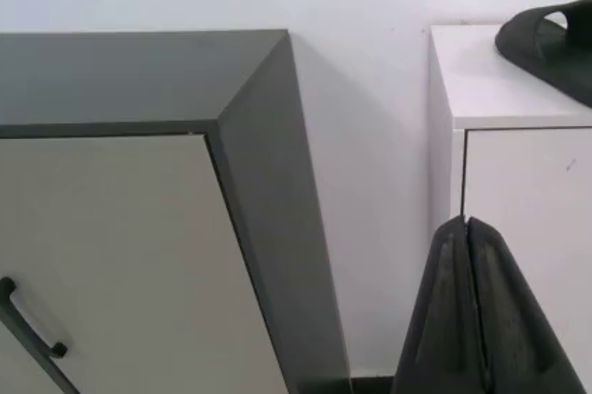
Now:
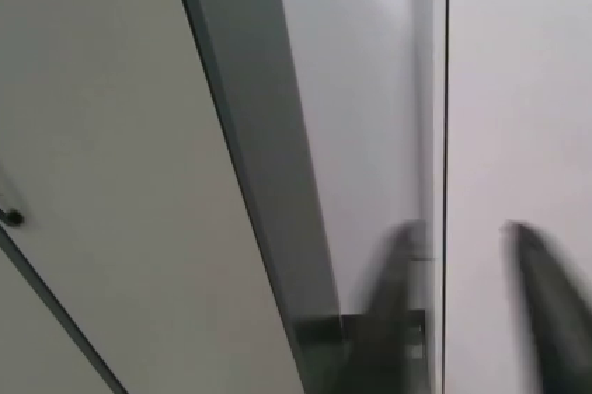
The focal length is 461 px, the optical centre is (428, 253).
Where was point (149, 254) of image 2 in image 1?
[180, 375]
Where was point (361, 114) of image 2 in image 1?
[375, 208]
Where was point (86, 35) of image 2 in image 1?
[132, 224]
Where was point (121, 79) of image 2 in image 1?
[161, 253]
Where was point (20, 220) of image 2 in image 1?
[64, 351]
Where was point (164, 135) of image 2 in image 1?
[199, 292]
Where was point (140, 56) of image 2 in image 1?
[180, 238]
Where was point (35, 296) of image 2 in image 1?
out of view
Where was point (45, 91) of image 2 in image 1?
[94, 261]
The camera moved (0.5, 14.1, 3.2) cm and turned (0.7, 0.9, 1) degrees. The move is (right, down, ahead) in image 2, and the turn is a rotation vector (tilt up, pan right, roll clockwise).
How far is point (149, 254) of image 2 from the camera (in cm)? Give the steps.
Same point in image 1: (180, 375)
Lens distortion: small
With the camera's turn undone = (180, 375) rotated by (-0.7, -0.9, -1) degrees = (172, 387)
Parallax in y = 387 - 254 = 133 px
Pixels from centre = 387 - 253 = 134 px
Depth = (focal length × move down - pixels from centre × move ahead) / parallax = (461 × 14.1 - 134 × 3.2) / 133 = (6500.1 - 428.8) / 133 = 6071.3 / 133 = 45.6 cm
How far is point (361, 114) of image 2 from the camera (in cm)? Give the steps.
Same point in image 1: (375, 208)
Lens distortion: small
With the camera's turn undone = (375, 208) rotated by (-0.7, -0.9, -1) degrees = (367, 215)
Parallax in y = 215 - 114 = 101 px
Pixels from centre = 215 - 253 = -38 px
Depth = (focal length × move down - pixels from centre × move ahead) / parallax = (461 × 14.1 - (-38) × 3.2) / 101 = (6500.1 - (-121.6)) / 101 = 6621.7 / 101 = 65.6 cm
